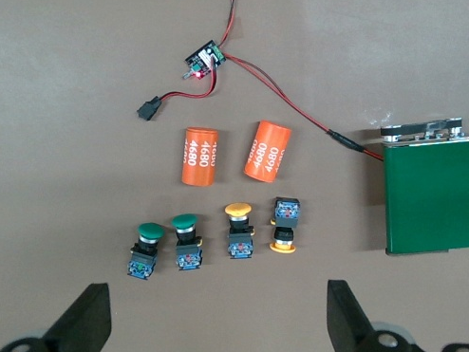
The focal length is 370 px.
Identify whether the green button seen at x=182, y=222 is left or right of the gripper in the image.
left
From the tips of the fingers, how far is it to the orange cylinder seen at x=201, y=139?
356 millimetres
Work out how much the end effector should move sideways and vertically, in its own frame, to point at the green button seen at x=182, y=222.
81 millimetres left, 75 millimetres down
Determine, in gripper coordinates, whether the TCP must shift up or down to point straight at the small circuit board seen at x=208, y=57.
up
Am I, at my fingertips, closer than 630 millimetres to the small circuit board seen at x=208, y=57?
yes
